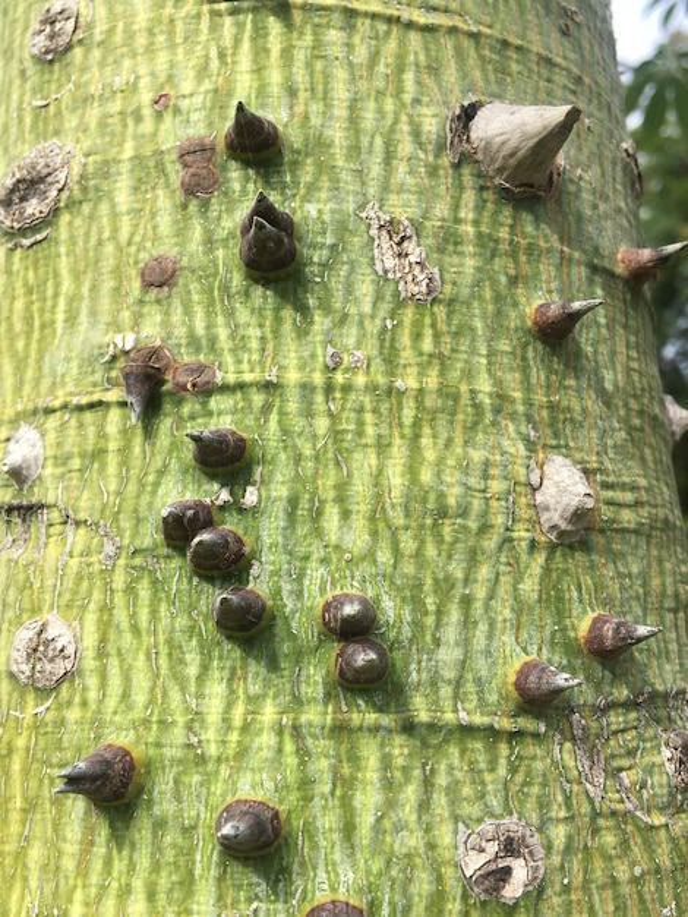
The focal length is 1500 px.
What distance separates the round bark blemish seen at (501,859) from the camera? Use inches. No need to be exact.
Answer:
18 in or so.
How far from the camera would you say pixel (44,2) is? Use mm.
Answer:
Close to 579 mm.
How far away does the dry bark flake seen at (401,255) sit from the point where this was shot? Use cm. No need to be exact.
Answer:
Looks like 51 cm.
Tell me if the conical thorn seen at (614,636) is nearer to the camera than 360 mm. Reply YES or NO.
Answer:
NO
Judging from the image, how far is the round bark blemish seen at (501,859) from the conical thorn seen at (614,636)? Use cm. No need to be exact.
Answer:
Straight line: 8 cm.
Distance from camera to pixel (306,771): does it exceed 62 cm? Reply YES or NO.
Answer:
NO
